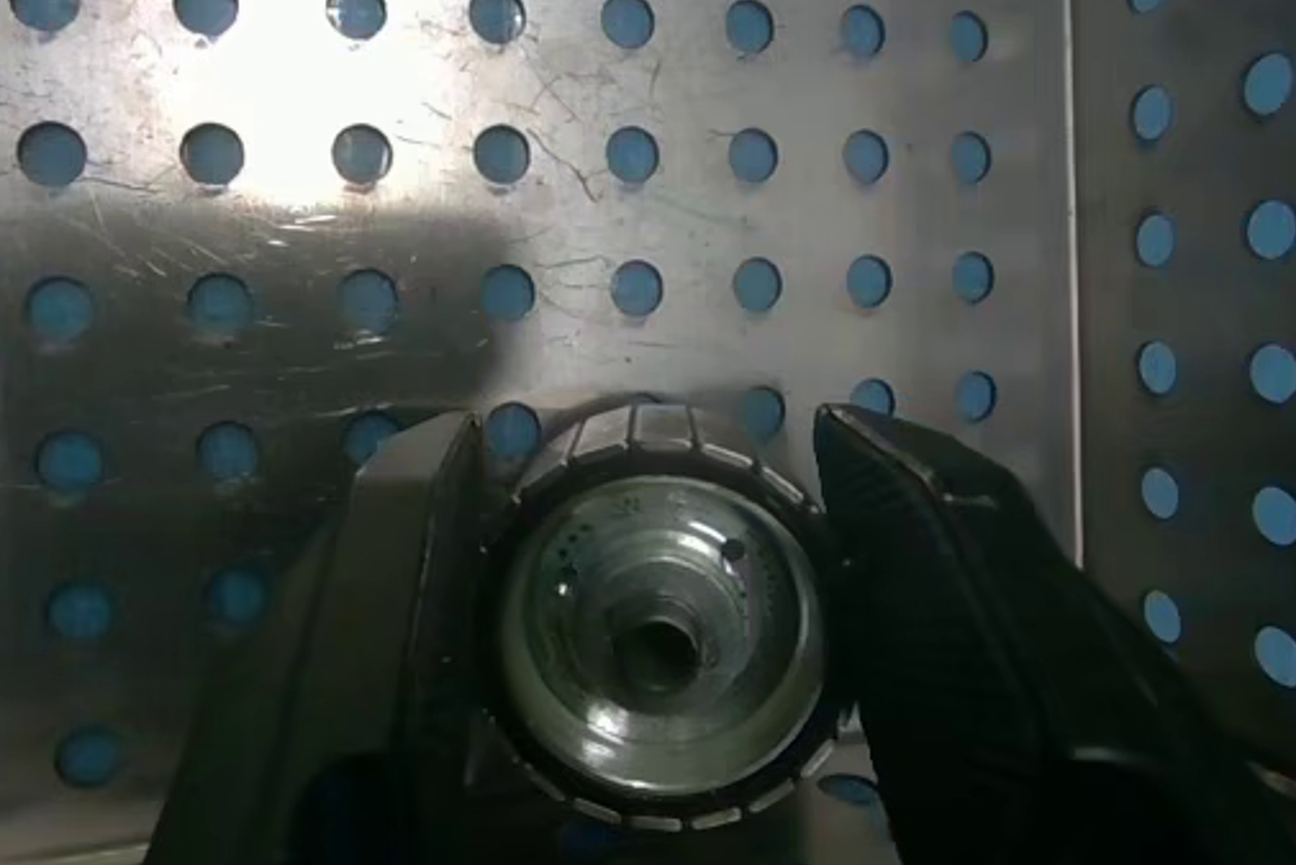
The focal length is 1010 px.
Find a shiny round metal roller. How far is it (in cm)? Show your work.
Pixel: (658, 594)
Edges: (483, 624), (827, 610)
Span in pixels = sqrt((827 - 483)^2 + (624 - 610)^2) = 344 px
Real span ≈ 3.2 cm
Depth = focal length * real span / span in pixels = 1010 * 3.2 / 344 = 9.4 cm
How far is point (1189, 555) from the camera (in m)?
0.12
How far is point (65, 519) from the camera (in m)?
0.10
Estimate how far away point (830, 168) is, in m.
0.12
